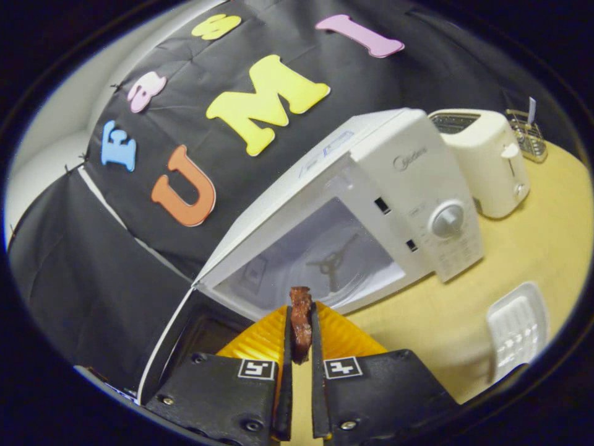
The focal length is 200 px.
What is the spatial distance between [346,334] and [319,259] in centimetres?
37.3

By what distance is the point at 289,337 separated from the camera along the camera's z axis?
0.091 metres

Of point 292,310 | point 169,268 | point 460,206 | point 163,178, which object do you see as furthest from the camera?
point 169,268

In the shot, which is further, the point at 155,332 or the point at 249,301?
the point at 155,332

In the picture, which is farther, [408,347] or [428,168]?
[408,347]

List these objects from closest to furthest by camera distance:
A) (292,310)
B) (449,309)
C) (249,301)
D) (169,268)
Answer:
(292,310) → (449,309) → (249,301) → (169,268)

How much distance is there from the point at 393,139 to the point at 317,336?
0.547ft

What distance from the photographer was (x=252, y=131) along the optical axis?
58.6 cm

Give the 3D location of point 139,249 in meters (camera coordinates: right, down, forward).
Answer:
(-0.781, 0.141, 0.741)

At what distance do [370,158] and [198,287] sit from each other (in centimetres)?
33.0

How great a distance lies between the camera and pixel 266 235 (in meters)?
0.230

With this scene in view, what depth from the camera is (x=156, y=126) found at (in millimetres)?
577

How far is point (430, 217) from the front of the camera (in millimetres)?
166

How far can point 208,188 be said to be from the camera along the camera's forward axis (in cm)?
69.5

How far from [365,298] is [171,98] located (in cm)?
98.1

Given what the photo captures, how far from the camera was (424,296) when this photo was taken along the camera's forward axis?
24.3cm

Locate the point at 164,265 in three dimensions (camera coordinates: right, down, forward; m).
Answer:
(-0.656, 0.233, 0.796)

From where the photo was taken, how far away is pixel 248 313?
1.063 feet

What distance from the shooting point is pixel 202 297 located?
0.940 ft

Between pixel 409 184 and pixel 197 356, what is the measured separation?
199 mm

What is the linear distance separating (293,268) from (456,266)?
14.94 inches

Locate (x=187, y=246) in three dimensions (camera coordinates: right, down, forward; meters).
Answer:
(-0.522, 0.126, 0.836)
